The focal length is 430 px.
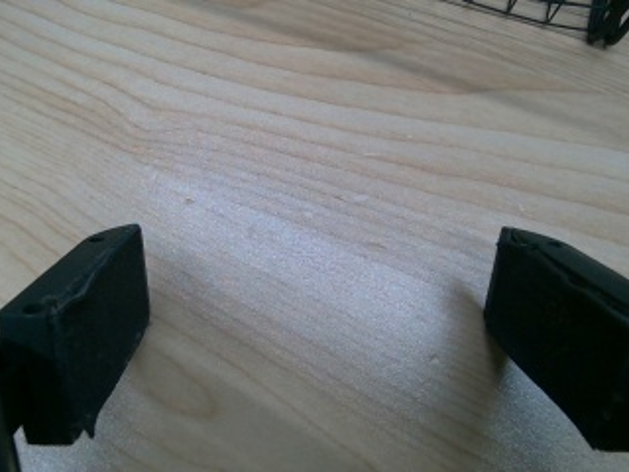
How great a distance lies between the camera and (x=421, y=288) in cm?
10.7

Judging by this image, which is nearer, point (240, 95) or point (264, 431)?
point (264, 431)

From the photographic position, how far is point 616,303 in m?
0.065

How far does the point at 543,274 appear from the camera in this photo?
0.250 feet

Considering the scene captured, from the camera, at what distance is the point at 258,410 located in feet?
0.299

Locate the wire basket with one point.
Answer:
(596, 20)

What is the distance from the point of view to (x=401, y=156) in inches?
4.91

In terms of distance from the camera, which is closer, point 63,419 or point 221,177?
point 63,419

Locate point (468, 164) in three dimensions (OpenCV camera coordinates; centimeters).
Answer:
(4.3, -2.0, 12.5)

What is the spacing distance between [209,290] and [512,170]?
9.0cm

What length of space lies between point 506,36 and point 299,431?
143 mm

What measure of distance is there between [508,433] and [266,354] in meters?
0.054

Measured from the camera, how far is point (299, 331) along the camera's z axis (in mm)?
100

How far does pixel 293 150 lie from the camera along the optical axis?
0.404 feet

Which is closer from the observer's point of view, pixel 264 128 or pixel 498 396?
pixel 498 396

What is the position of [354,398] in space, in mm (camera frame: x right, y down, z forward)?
(9, 35, 94)

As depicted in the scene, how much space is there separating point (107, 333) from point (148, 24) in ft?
0.389

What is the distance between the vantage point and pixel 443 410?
0.094 meters
